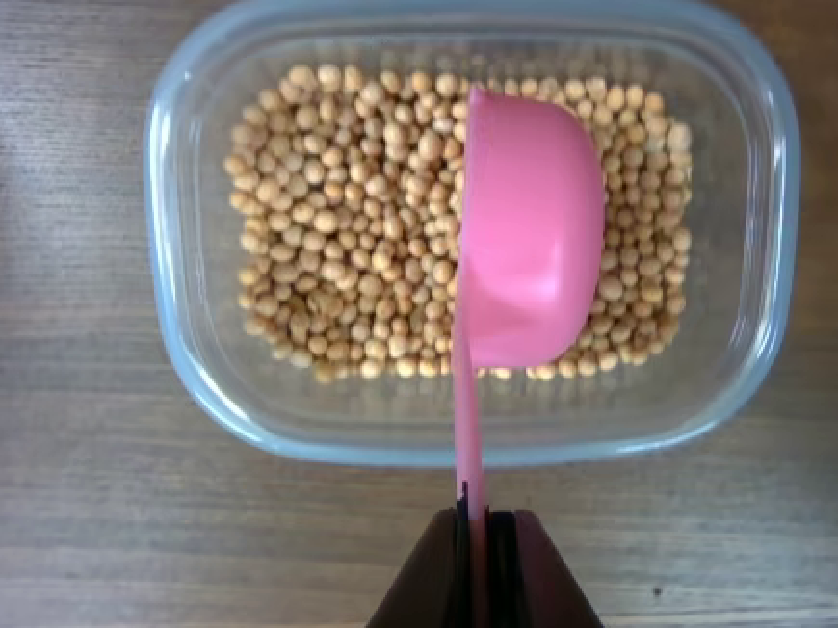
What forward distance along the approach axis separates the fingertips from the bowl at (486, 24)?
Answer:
9.2 cm
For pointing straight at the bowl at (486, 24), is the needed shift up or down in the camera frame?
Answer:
up
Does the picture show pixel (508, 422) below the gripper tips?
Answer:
no
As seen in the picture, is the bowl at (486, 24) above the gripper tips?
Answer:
yes
